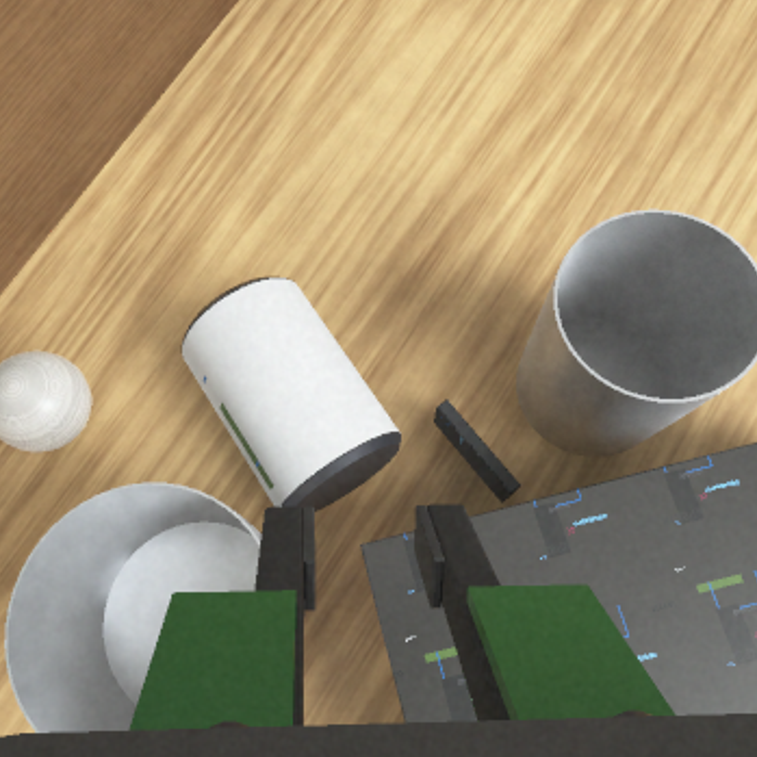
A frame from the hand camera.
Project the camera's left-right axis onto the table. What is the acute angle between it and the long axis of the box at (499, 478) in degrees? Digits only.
52
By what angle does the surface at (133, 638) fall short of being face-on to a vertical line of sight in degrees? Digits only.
0
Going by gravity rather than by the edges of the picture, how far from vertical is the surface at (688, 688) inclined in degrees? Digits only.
90
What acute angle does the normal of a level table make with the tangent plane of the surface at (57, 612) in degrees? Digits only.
3
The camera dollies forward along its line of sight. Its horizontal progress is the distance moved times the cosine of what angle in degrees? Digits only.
72
